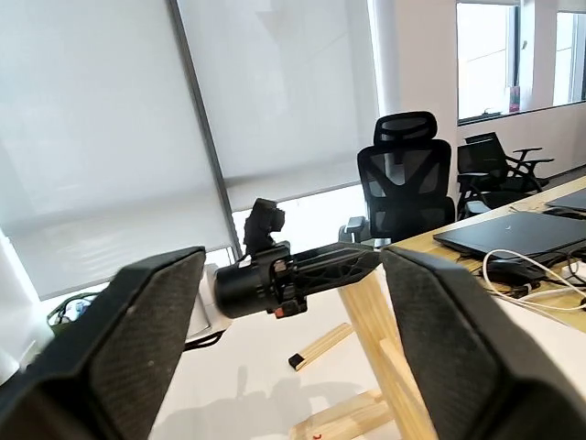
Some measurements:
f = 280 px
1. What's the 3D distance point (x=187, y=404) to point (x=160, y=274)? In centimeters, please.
~44.0 cm.
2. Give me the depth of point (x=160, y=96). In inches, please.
~54.0 in.
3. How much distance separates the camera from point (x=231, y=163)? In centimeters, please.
~158.7 cm.
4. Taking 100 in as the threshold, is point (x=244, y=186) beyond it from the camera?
No.
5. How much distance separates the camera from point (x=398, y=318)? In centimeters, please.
~9.1 cm.
